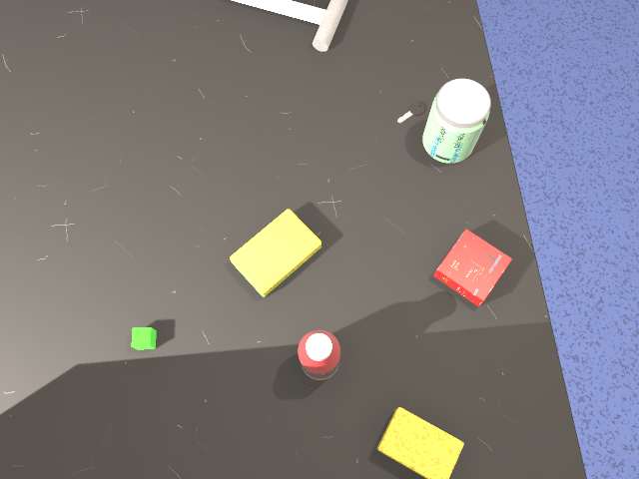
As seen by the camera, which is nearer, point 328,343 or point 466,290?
point 328,343

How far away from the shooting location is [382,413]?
0.73 m

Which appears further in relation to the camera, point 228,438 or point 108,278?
point 108,278

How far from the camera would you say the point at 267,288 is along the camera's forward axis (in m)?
0.76

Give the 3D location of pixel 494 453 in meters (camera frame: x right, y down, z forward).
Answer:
(0.218, 0.267, 0.711)

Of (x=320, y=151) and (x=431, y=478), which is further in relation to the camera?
(x=320, y=151)

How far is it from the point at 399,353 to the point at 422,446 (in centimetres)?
12.2

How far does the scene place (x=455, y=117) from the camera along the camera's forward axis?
0.75 meters

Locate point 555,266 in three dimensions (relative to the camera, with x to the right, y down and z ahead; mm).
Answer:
(650, 76, 1569)

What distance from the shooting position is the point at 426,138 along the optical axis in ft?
2.73

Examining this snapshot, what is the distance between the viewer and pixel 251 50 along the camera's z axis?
0.93 m

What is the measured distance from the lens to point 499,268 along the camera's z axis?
2.503ft

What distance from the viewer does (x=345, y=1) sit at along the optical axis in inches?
36.85

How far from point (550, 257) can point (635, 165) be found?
15.96 inches

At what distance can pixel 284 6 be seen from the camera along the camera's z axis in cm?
92.9

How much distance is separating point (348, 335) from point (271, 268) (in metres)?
0.14

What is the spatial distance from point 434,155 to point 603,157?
1084mm
